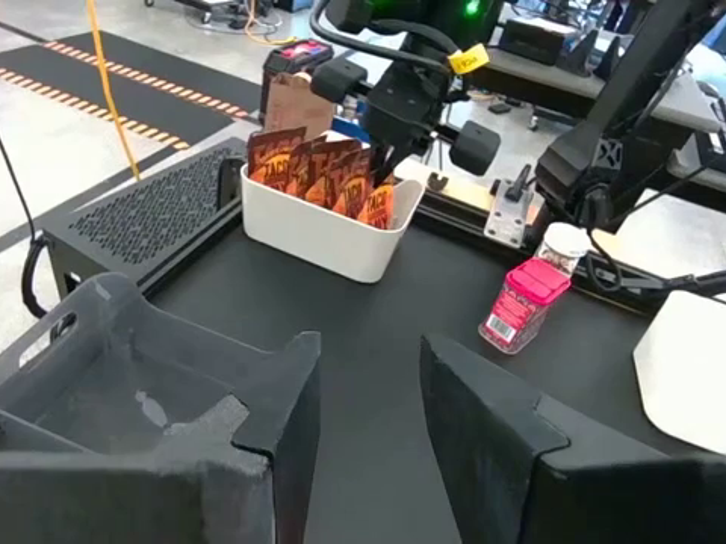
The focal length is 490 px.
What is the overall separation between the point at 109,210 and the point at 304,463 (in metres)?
1.063

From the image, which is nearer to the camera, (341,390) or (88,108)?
(341,390)

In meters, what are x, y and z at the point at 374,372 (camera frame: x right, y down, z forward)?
(0.010, 0.097, 0.473)

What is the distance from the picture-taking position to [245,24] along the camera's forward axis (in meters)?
4.300

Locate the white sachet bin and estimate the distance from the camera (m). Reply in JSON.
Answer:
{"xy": [321, 234], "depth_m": 0.539}

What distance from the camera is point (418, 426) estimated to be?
0.438m

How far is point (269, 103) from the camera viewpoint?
7.987 feet

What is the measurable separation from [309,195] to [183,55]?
3.450 m

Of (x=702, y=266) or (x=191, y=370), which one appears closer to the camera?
(x=191, y=370)

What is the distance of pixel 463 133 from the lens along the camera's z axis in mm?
462

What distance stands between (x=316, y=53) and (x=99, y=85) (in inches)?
52.47

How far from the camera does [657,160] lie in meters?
0.921

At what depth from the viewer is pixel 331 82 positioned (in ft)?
1.530

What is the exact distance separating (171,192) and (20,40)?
3.012m

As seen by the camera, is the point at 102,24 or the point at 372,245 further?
the point at 102,24

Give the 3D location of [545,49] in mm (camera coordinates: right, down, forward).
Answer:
(336, -414, 939)

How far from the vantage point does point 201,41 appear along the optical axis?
12.175 ft

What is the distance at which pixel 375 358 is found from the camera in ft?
1.598
